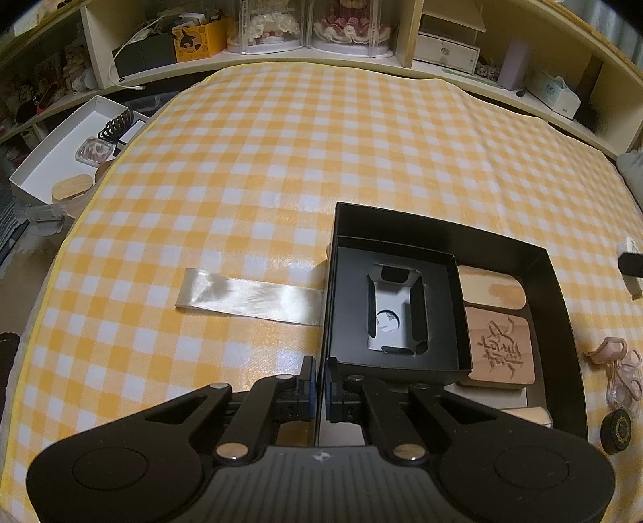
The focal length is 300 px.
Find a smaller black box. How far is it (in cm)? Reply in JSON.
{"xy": [354, 301], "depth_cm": 21.3}
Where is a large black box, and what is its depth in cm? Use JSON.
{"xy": [559, 305], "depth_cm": 19.6}
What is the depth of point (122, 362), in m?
0.199
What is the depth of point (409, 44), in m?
0.415
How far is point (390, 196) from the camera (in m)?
0.306
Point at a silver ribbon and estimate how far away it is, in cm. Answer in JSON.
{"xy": [249, 295], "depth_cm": 23.8}
